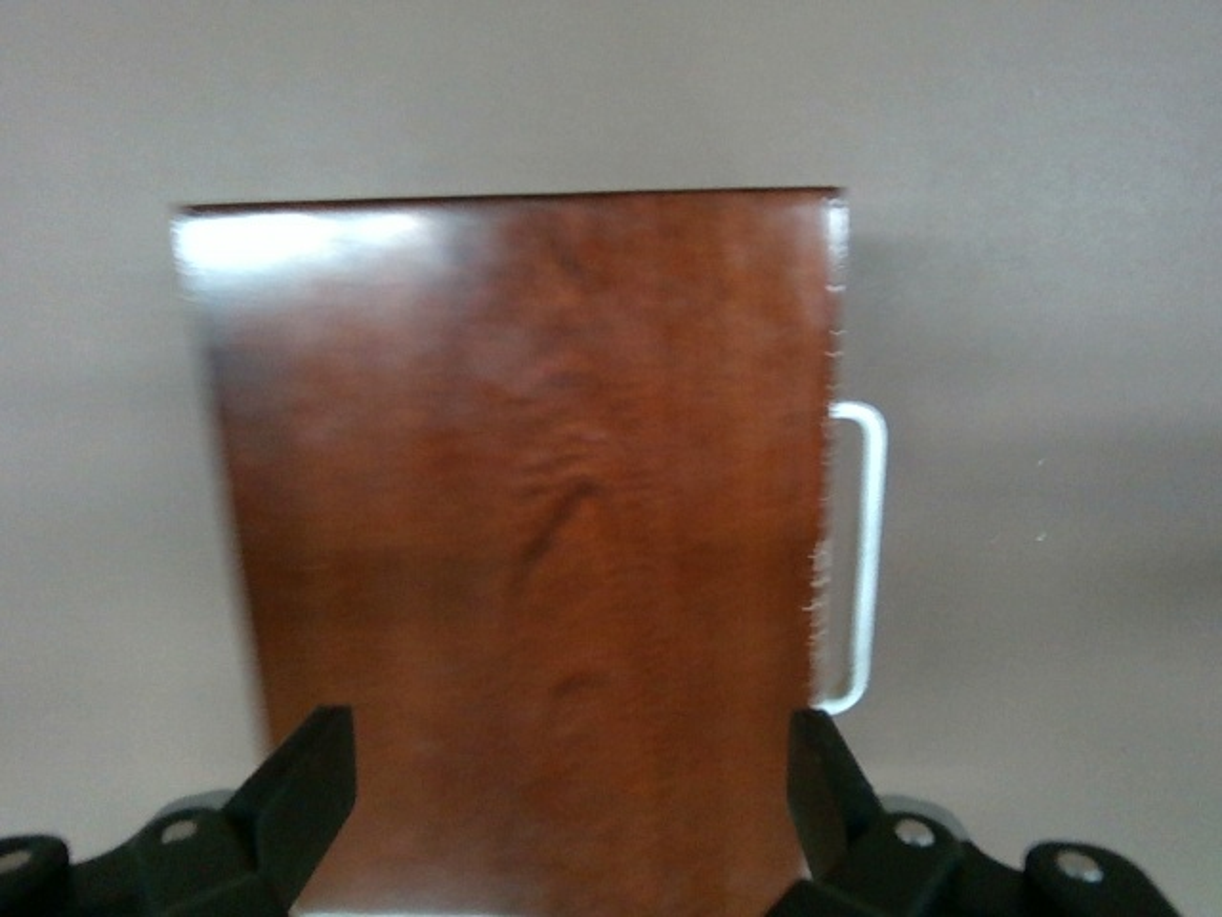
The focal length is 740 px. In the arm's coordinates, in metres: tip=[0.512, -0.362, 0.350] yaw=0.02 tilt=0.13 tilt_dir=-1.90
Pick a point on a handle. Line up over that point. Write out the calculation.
Handle: pixel (863, 415)
Going straight down, the gripper lands at: (608, 538)
Error right in the picture ≈ 0.164 m
Error up in the picture ≈ 0.018 m
Picture right, in the arm's axes = (cos(yaw), sin(yaw)) = (cos(0.02), sin(0.02)) = (1.000, 0.020)
Picture up, in the arm's axes = (-sin(yaw), cos(yaw)) = (-0.020, 1.000)
Move = error right * picture right + error up * picture up = 0.164 * (1.000, 0.020) + 0.018 * (-0.020, 1.000) = (0.164, 0.021) m
New position = tip + move = (0.512, -0.362) + (0.164, 0.021) = (0.676, -0.341) m
Distance to move = sqrt(0.164^2 + 0.021^2) = 0.165 m
Lined up to begin with (within 0.02 m)? 0.165 >= 0.02, so no
